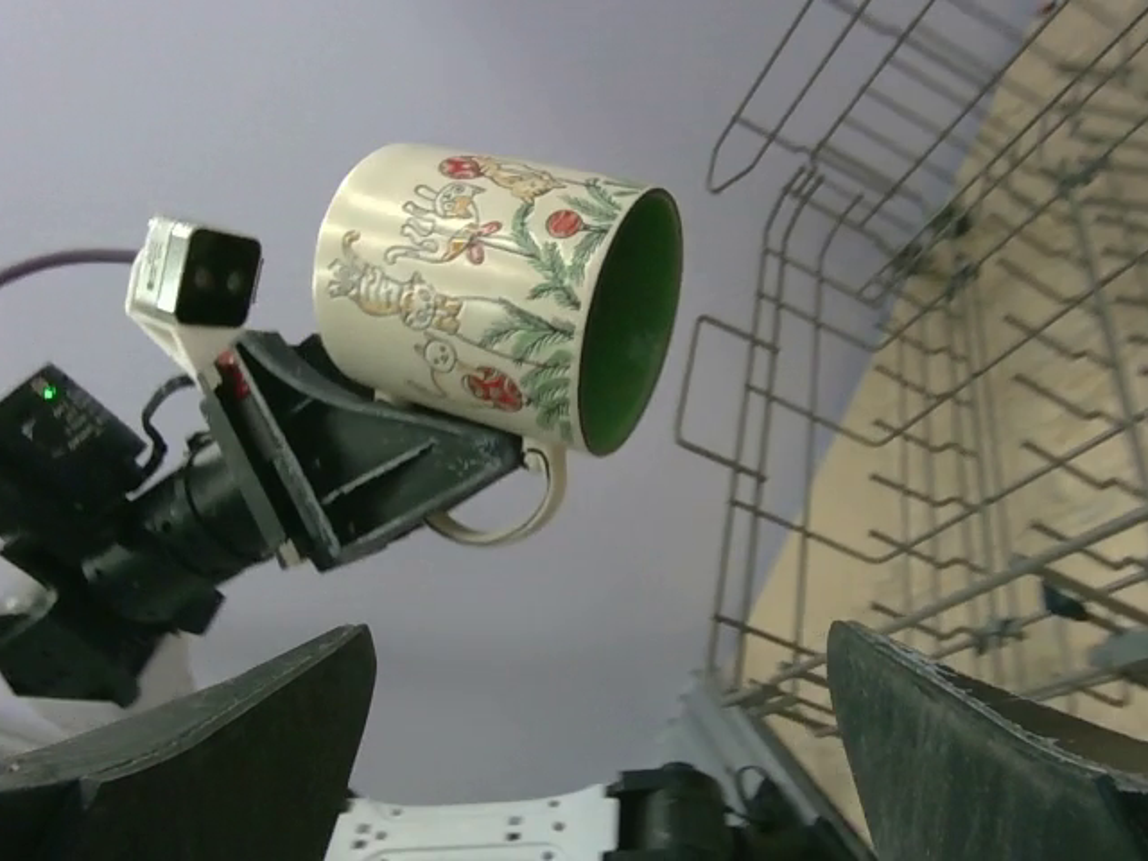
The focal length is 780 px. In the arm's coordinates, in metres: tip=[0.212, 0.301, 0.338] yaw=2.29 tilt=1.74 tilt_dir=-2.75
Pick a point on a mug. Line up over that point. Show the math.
Mug: at (499, 260)
Spot straight below the gripper: right of the picture
Offset right in the picture ~ 0.029 m (measured parallel to the ground, though from here the point appears left of the landing spot)
Offset up in the picture ~ 0.134 m
Picture right, in the arm's axes = (cos(yaw), sin(yaw)) = (cos(2.29), sin(2.29)) = (-0.659, 0.752)
Picture up, in the arm's axes = (-sin(yaw), cos(yaw)) = (-0.752, -0.659)
Move = offset right * picture right + offset up * picture up = 0.029 * (-0.659, 0.752) + 0.134 * (-0.752, -0.659) = (-0.120, -0.066) m
Goal = tip + move = (0.212, 0.301) + (-0.120, -0.066) = (0.092, 0.235) m
Length of the move = sqrt((-0.120)**2 + (-0.066)**2) = 0.137 m
Lined up before moving (within 0.02 m)? 0.137 >= 0.02, so no
